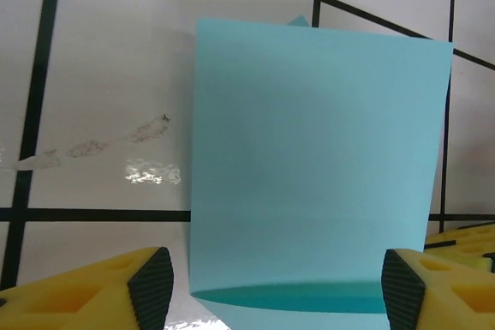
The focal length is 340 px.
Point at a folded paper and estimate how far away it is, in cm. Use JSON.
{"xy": [317, 155], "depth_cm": 12.3}
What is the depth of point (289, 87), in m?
0.11
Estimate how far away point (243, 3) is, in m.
0.14
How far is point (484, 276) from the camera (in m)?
0.07
